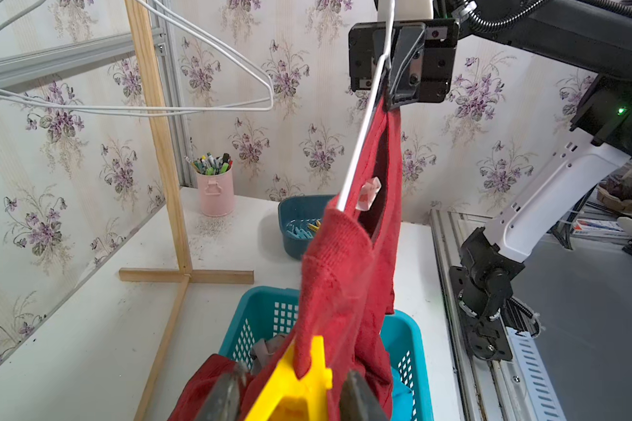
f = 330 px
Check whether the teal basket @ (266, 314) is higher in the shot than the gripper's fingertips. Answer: Yes.
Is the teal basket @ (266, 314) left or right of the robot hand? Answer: Left, that's it.
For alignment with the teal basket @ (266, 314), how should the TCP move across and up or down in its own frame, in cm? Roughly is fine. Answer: You'd move 4 centimetres left and 29 centimetres down.
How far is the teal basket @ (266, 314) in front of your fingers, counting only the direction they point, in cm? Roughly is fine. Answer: 32 centimetres forward.
